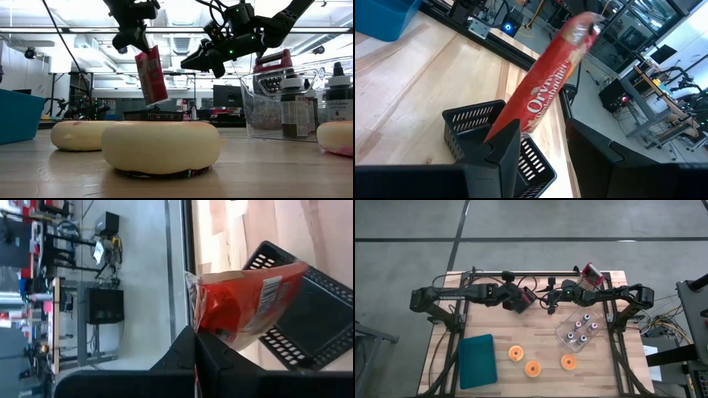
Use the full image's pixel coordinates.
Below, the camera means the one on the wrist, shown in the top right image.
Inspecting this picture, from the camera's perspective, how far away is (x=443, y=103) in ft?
1.003

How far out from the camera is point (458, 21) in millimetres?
477

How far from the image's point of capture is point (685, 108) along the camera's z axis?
2.764 metres

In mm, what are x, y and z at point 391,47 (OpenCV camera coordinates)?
(-251, -92, 319)

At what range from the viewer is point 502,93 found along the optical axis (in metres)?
0.419

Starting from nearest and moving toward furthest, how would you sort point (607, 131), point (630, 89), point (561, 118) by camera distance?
point (561, 118) < point (607, 131) < point (630, 89)

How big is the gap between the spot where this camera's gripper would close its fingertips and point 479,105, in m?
0.185

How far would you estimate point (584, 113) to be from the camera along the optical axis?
8.974 ft

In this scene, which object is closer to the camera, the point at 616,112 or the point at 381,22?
the point at 381,22

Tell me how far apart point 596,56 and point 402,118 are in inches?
187.42

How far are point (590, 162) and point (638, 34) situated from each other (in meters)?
4.937

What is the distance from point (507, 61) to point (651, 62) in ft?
12.336

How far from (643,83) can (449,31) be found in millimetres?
3721

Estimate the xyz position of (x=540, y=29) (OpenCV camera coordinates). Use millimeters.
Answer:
(253, -1714, 4443)

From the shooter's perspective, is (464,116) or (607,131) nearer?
(464,116)

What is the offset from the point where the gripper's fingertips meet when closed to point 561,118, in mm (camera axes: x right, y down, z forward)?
(74, 37, 388)

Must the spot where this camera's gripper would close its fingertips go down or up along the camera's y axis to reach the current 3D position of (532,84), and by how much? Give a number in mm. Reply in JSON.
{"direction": "up", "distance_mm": 30}

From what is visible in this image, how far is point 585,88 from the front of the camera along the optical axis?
11.465ft

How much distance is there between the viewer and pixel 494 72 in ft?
1.508

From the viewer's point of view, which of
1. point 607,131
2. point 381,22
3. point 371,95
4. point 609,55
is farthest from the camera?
point 609,55

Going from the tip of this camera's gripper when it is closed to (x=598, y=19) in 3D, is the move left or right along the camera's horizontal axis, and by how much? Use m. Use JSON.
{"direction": "right", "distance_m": 0.044}

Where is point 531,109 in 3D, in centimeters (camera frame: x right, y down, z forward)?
(0.0, 0.9, 15.0)

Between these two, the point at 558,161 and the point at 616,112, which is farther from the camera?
the point at 616,112

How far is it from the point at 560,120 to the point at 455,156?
30.5cm

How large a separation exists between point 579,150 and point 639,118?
3.618 metres

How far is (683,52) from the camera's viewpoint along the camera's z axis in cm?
356.9

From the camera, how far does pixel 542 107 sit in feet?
0.498
